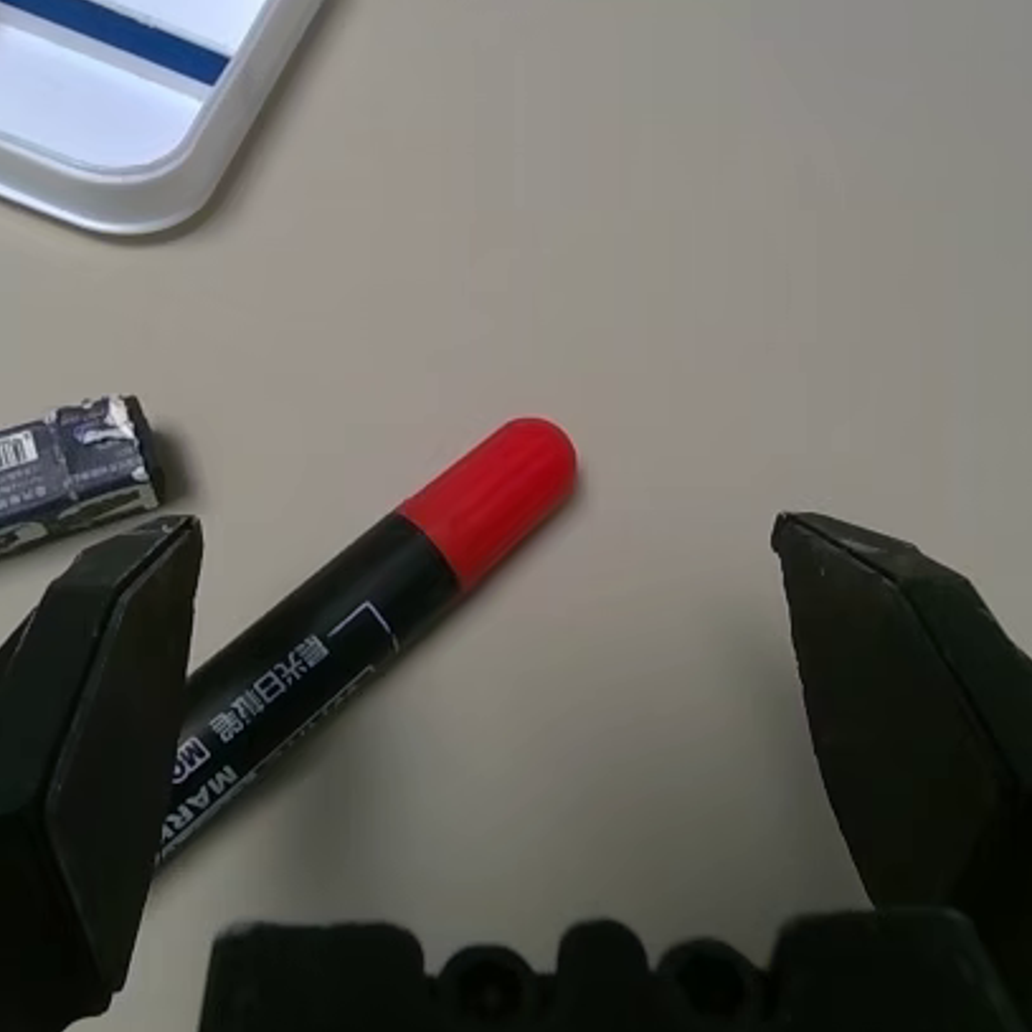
Query: Before I do anything, I need to know how wide the red cap at pixel <513, 480> is.
Result: 1.7 cm
Query: Range to the red cap at pixel <513, 480>?
Result: 16.8 cm
